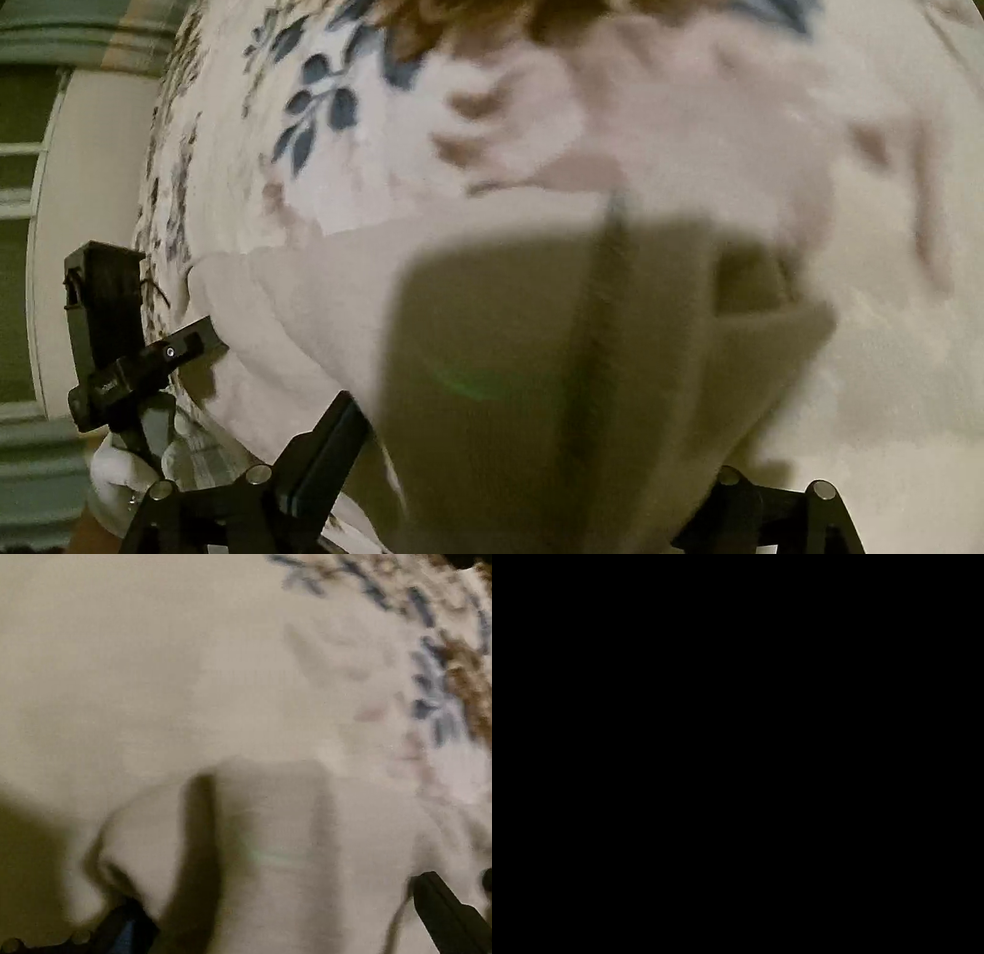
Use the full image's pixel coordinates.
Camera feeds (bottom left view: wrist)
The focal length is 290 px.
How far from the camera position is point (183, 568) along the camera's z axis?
115 millimetres

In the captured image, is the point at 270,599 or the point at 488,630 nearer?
the point at 270,599

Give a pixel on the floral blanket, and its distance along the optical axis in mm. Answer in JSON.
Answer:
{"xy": [123, 655], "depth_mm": 103}

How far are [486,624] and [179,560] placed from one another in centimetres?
43.9

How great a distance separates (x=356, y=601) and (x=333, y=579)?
0.021 m

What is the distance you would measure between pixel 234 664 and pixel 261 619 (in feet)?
0.097

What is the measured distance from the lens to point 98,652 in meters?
0.100

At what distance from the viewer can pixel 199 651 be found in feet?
0.378

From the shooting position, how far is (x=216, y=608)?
0.394 feet

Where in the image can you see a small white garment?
(291, 870)

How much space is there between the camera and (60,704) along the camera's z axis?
9.3 cm

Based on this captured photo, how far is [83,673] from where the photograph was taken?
0.097 m

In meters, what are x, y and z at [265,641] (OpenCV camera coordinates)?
(0.008, -0.052, 0.129)

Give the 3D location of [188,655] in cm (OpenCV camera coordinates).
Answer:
(-2.4, -4.0, 11.3)

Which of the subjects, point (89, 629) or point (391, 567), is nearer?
point (89, 629)

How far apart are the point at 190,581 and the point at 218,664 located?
44 millimetres

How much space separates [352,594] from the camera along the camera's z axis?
0.541ft

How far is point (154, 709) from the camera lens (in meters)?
0.107
